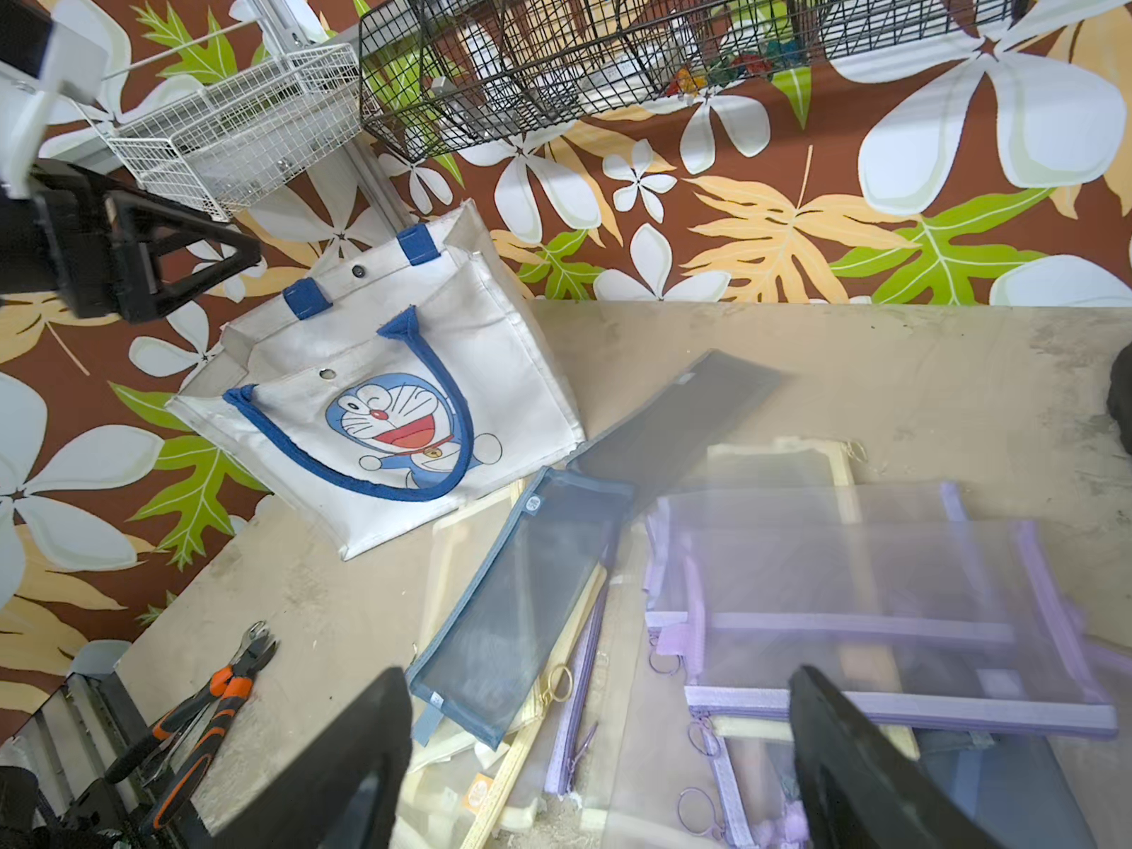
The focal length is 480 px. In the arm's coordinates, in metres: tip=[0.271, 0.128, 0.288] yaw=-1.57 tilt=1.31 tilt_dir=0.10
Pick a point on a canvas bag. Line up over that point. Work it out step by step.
Canvas bag: at (509, 367)
Going straight down, the gripper lands: below the picture
Error right in the picture ≈ -0.147 m
Error up in the picture ≈ 0.347 m
Picture right, in the arm's axes = (cos(yaw), sin(yaw)) = (cos(-1.57), sin(-1.57)) = (0.001, -1.000)
Picture up, in the arm's axes = (-sin(yaw), cos(yaw)) = (1.000, 0.001)
Move = error right × picture right + error up × picture up = -0.147 × (0.001, -1.000) + 0.347 × (1.000, 0.001) = (0.347, 0.147) m
New position = tip + move = (0.271, 0.128) + (0.347, 0.147) = (0.618, 0.275) m
Length of the move = √(0.347² + 0.147²) = 0.377 m
Lined up before moving (within 0.02 m)? 0.377 ≥ 0.02, so no
